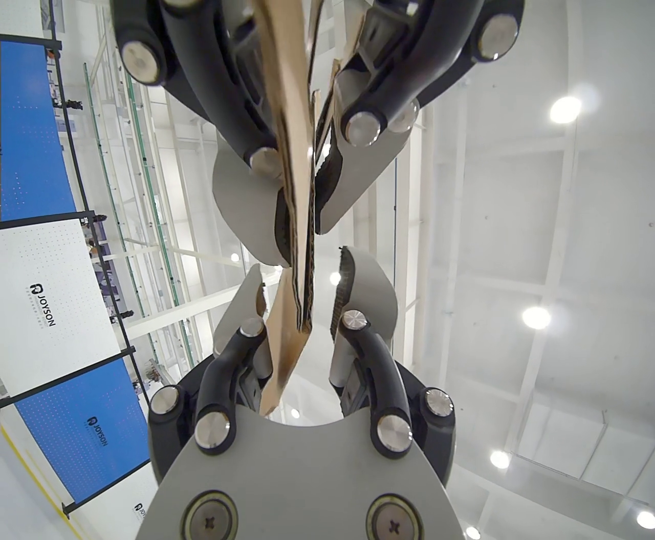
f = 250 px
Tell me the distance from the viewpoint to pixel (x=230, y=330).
Pixel (x=230, y=330) sits about 9.1 centimetres away.

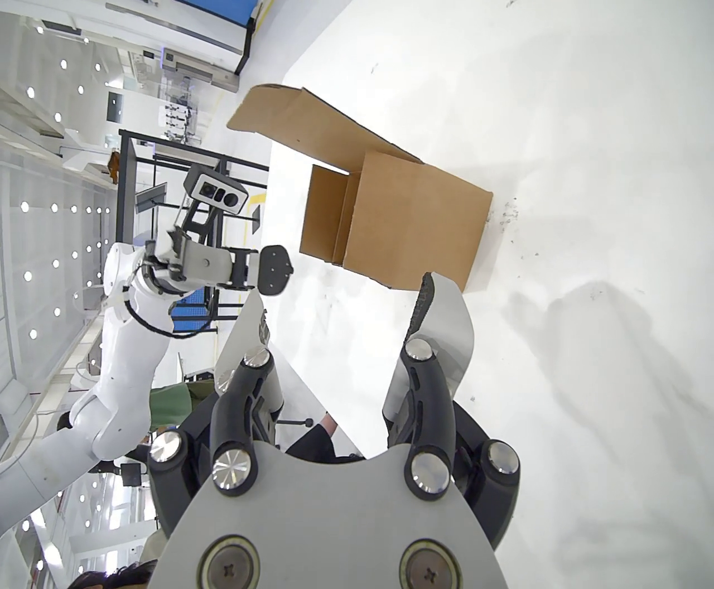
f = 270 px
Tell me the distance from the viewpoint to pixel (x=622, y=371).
Pixel (x=622, y=371) sits about 12.9 centimetres away.

